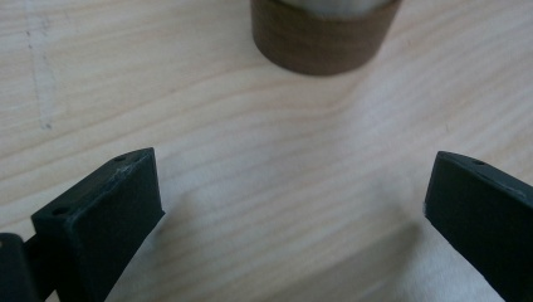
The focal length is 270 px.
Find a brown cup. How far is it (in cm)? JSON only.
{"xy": [323, 38], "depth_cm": 11.0}
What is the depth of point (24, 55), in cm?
13.6
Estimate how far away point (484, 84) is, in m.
0.13
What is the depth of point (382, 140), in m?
0.12
